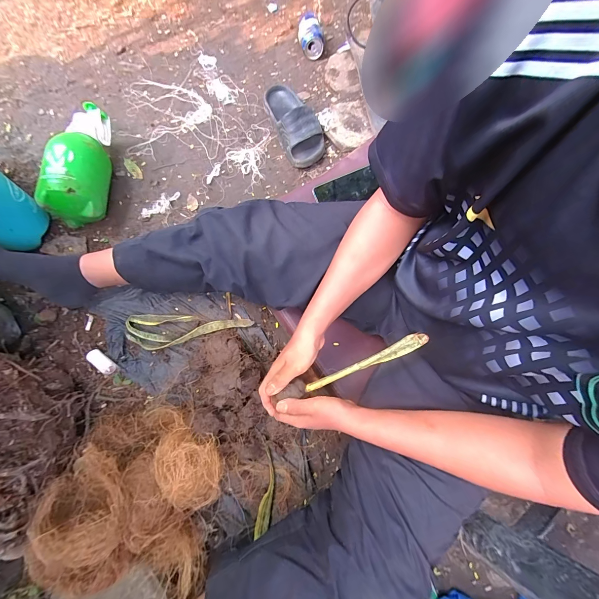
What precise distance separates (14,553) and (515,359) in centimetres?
63.6

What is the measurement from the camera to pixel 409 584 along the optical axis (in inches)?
13.96

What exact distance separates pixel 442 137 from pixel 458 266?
0.146 meters

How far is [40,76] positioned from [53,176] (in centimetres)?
51.2

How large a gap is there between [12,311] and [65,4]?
1.025 meters

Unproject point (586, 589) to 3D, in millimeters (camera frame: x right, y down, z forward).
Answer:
(346, 350, 348)

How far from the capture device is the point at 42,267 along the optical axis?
1.856 ft

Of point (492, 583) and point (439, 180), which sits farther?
point (492, 583)

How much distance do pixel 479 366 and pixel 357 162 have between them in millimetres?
488

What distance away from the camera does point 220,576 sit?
0.430 metres

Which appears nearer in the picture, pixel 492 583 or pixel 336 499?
pixel 336 499

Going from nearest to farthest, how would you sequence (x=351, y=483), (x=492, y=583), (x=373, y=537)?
(x=373, y=537), (x=351, y=483), (x=492, y=583)

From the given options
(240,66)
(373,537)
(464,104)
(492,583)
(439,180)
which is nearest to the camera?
(464,104)

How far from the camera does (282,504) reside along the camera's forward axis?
21.10 inches

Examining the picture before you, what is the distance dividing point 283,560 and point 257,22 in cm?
134.6

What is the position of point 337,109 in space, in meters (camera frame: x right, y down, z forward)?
(0.104, -0.524, 0.794)

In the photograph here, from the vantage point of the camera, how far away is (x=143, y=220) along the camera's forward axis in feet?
2.361

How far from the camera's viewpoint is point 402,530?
367mm

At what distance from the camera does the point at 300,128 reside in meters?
0.727

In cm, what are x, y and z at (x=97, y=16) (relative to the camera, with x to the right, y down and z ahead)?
(-63.7, -89.3, 90.9)

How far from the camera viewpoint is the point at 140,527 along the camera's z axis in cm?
42.8

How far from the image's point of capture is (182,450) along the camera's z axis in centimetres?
44.8

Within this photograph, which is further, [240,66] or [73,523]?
[240,66]
